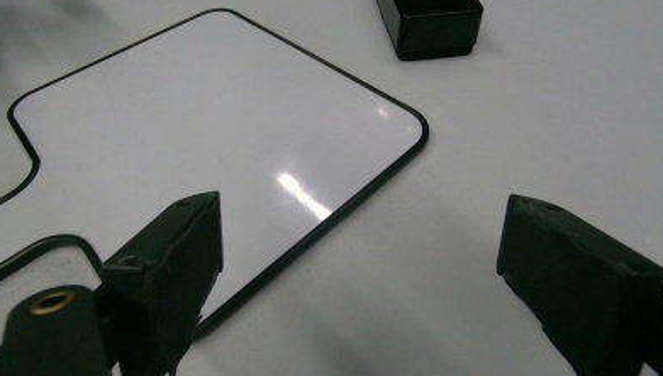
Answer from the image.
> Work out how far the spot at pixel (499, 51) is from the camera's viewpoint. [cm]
22.8 cm.
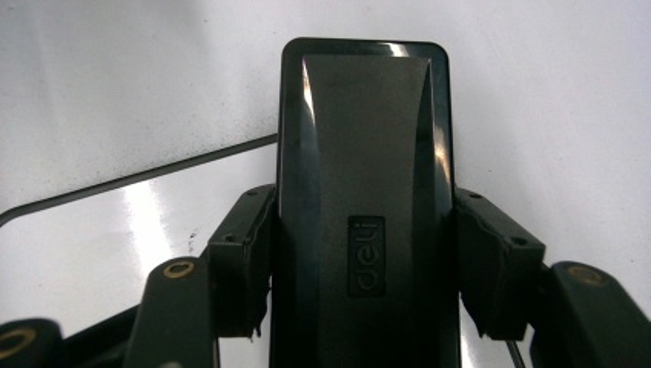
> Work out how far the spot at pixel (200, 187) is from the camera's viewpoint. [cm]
11.7 cm.
